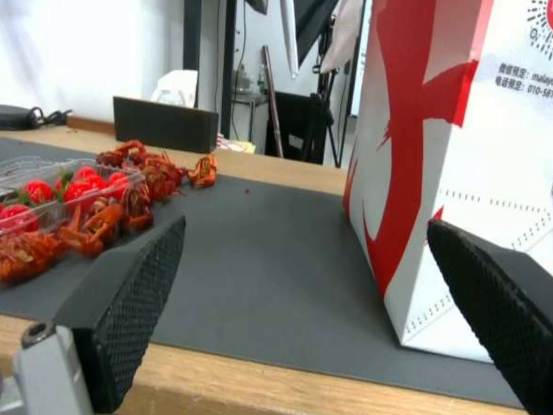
> Estimate how far from the lens pixel [497, 33] is. I need it in inches. Just the number.
7.1
> Find the distance between pixel [214, 330] and the camera. I need it in inches. Just the number.
8.8
> Does pixel [86, 309] appear closer to the camera than the bag at [477, 143] in this picture? Write 1 for yes and 0 for no.
1
> Compute the depth of pixel [416, 138] in camera coordinates. I need it in inches. Just the number.
9.0
